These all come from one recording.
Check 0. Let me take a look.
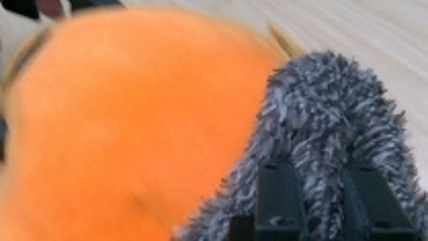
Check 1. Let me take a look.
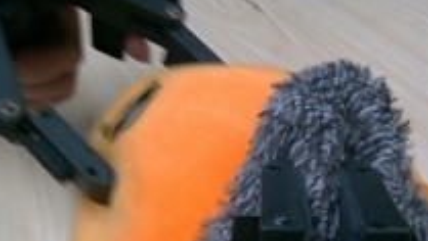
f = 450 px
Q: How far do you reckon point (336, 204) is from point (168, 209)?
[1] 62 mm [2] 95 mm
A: [1] 62 mm
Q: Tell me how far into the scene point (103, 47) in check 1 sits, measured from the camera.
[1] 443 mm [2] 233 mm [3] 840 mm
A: [2] 233 mm
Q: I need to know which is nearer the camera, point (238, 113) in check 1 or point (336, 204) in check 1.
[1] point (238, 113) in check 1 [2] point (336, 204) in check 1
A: [2] point (336, 204) in check 1
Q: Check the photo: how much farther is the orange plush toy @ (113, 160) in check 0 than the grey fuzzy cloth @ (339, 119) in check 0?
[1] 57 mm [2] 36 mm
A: [2] 36 mm
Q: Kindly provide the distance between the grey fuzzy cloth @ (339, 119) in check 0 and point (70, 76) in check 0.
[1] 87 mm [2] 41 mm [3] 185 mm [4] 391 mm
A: [1] 87 mm
